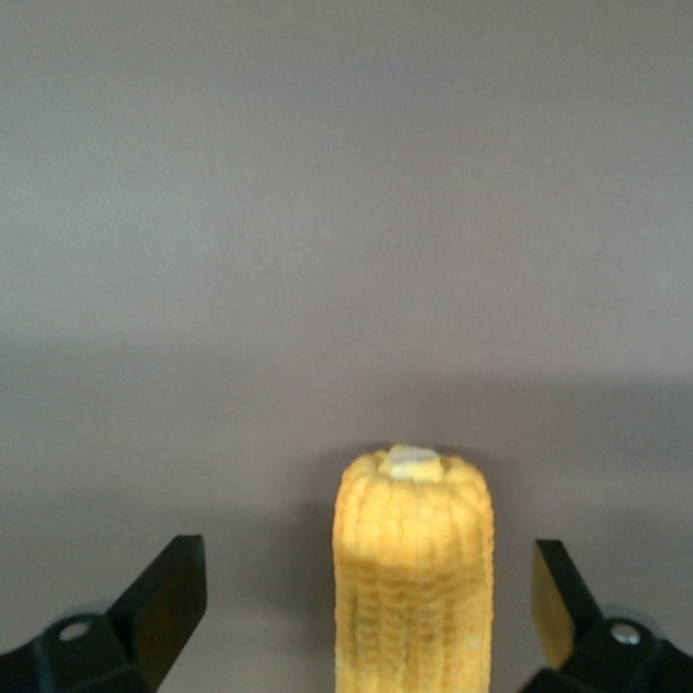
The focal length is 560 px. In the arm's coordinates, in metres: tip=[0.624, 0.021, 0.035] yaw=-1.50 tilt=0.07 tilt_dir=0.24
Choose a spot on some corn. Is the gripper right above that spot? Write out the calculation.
Corn: at (415, 516)
Going straight down, the gripper lands at: (374, 548)
Offset right in the image ~ 0.012 m
Offset up in the image ~ 0.009 m
Image right, in the arm's axes = (cos(yaw), sin(yaw)) = (cos(-1.50), sin(-1.50)) = (0.071, -0.997)
Image up, in the arm's axes = (-sin(yaw), cos(yaw)) = (0.997, 0.071)
Move = offset right * image right + offset up * image up = 0.012 * (0.071, -0.997) + 0.009 * (0.997, 0.071) = (0.010, -0.011) m
Goal = tip + move = (0.624, 0.021) + (0.010, -0.011) = (0.634, 0.010) m
Distance to move = sqrt(0.010**2 + (-0.011)**2) = 0.015 m
Lined up (within 0.02 m)? 0.015 < 0.02, so yes
